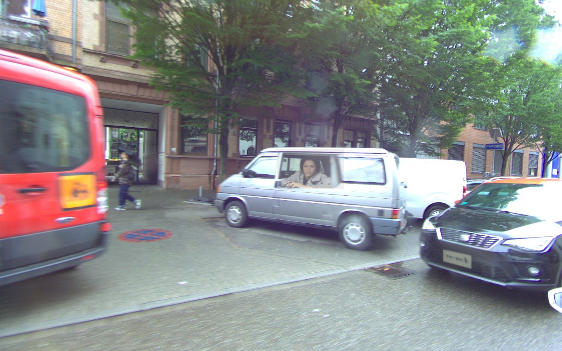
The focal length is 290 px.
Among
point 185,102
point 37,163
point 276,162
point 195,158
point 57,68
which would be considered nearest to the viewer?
point 37,163

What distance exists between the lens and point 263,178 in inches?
261

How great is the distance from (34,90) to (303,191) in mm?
4510

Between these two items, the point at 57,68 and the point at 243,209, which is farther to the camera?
the point at 243,209

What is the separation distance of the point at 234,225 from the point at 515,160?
34.6 meters

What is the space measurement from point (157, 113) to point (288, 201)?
11635 millimetres

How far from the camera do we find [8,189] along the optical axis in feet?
8.84

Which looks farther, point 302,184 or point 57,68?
point 302,184

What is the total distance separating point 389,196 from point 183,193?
8477 mm

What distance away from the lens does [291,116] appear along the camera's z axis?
15770 mm

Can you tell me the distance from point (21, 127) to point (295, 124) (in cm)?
1366

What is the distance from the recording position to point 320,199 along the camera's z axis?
593 cm

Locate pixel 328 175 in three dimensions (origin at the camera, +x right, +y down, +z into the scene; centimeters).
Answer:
(94, -4, 597)

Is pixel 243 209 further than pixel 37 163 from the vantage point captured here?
Yes

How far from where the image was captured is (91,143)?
3321mm

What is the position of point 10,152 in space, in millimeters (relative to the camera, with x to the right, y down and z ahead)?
(-2577, -225, 2723)

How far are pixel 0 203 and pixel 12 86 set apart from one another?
105 cm

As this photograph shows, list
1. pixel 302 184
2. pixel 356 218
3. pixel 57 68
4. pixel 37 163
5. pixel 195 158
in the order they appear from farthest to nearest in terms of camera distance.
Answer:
pixel 195 158 > pixel 302 184 > pixel 356 218 > pixel 57 68 > pixel 37 163

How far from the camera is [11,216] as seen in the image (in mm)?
2690

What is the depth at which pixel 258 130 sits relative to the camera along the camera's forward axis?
14874mm

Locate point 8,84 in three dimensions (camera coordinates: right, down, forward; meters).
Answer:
(-2.58, -0.84, 2.71)

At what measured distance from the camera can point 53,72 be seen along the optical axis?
9.90 ft

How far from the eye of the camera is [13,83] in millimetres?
2772
